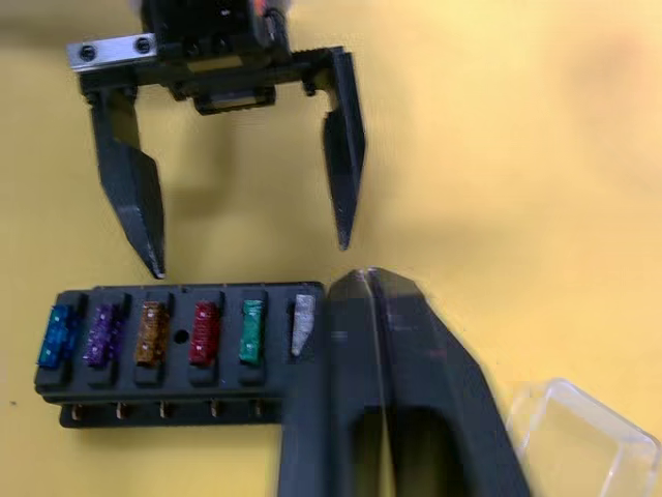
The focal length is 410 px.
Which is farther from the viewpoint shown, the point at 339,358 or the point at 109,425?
the point at 109,425

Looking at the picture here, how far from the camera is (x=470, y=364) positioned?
66mm

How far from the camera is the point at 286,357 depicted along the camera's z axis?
136mm

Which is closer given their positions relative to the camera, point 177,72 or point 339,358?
point 339,358

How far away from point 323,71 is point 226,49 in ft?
0.135

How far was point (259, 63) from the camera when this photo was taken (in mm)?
146

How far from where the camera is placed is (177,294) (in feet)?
0.480

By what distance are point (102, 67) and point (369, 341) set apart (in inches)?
5.54

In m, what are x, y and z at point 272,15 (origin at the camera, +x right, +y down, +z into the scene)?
(-0.020, -0.080, 0.138)

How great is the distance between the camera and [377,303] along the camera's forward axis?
0.076 metres

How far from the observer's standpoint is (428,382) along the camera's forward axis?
0.061 m

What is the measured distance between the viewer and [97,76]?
0.478 feet

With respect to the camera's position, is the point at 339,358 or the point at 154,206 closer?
the point at 339,358

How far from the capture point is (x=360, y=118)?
157mm

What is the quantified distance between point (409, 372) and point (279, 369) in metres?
0.081

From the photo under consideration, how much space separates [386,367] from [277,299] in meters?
0.085

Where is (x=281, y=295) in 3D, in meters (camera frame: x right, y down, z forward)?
(-0.018, 0.017, 0.146)

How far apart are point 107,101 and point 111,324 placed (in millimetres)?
81

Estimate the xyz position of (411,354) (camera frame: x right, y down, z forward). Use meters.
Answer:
(0.013, 0.017, 0.065)

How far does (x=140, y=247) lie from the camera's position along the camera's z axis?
0.494ft

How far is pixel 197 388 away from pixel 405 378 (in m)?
0.096
